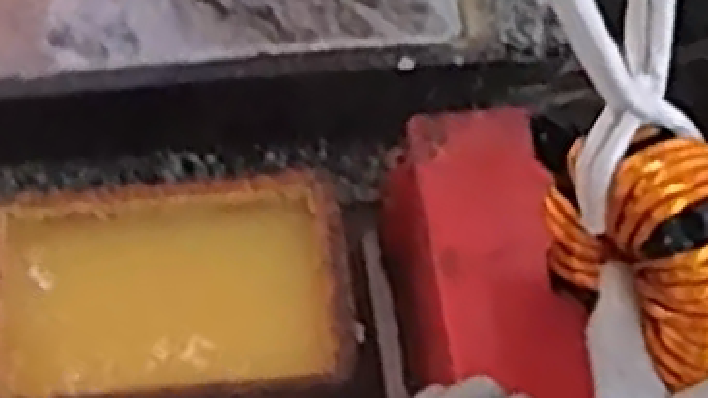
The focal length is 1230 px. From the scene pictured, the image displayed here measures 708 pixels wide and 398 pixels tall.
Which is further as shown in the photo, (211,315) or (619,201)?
(211,315)

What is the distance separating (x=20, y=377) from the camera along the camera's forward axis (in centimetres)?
69.7

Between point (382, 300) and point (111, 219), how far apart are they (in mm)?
164

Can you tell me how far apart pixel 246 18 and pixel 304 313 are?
0.182 meters

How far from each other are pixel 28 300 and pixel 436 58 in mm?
274

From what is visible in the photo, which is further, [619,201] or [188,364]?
[188,364]

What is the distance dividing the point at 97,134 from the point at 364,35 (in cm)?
18.2

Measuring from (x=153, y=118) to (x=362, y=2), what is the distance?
0.153 meters

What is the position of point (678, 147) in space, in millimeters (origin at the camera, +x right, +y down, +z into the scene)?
(130, -21, 496)

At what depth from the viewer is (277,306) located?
0.707m

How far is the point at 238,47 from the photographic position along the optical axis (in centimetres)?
72.5

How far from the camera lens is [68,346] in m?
0.701

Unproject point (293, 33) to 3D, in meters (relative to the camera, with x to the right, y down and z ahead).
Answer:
(-0.037, -0.099, 0.734)

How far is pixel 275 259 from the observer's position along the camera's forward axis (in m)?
0.706

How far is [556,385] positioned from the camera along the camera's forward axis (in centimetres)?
58.2

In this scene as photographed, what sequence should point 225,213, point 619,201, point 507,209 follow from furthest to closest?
point 225,213 → point 507,209 → point 619,201

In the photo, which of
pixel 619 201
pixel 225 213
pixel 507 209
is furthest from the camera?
pixel 225 213

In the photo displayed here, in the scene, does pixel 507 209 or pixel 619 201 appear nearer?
pixel 619 201

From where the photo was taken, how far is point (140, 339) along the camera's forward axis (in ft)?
2.321

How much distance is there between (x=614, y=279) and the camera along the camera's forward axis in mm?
512

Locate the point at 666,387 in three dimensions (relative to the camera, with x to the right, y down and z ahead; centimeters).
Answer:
(12.7, 7.7, 50.2)

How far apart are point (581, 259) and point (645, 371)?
6.8 centimetres

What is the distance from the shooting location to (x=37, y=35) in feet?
2.383
